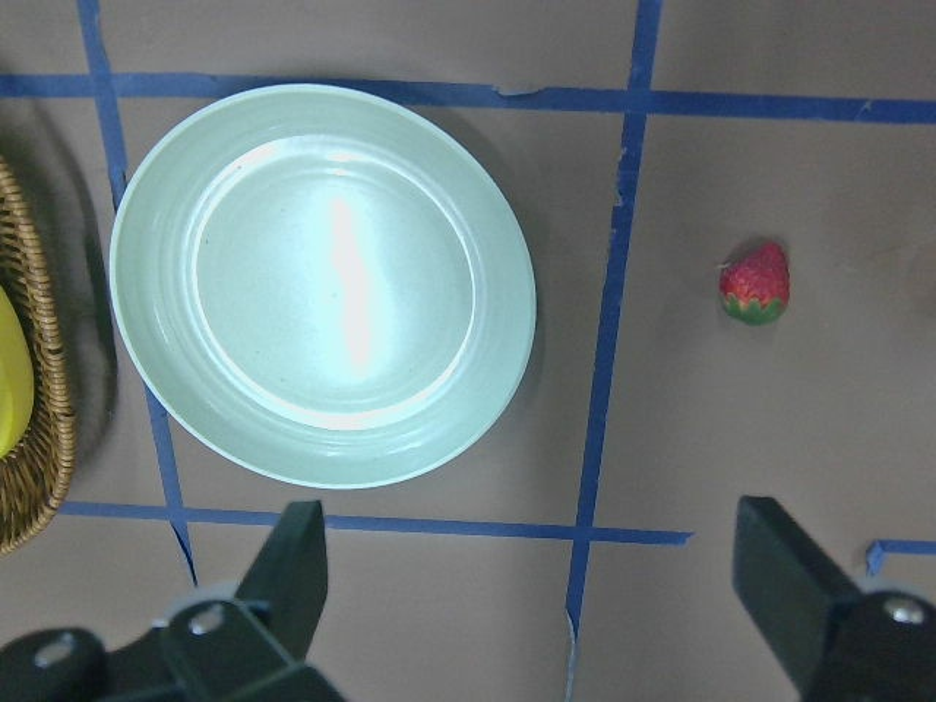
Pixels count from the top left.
Q: Would you say the plate @ (323, 291) is wider than 10 inches? (yes/no)
A: No.
Q: Where along the depth axis is the plate @ (323, 291), counting from the camera?
A: Around 13.1 inches.
